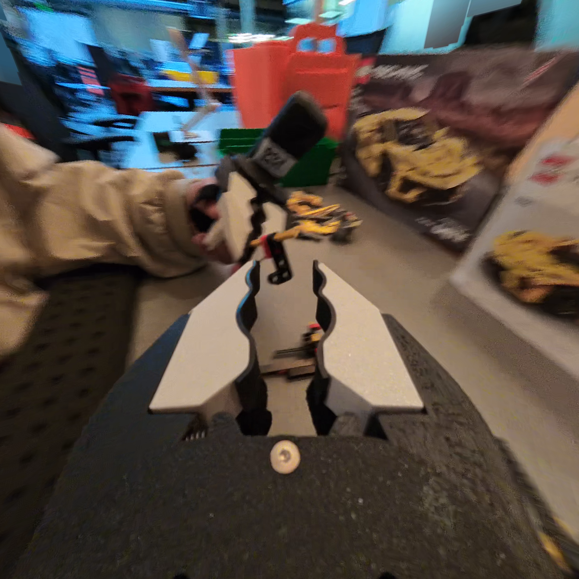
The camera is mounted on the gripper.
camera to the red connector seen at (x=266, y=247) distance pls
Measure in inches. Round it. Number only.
6
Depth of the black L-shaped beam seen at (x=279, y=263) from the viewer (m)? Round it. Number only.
0.15
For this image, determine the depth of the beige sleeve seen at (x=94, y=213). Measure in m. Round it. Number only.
0.31
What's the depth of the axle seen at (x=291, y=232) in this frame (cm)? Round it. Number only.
14
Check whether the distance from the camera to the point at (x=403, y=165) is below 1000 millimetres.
yes
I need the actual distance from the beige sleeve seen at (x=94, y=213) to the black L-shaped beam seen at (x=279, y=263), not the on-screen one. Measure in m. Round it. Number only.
0.30
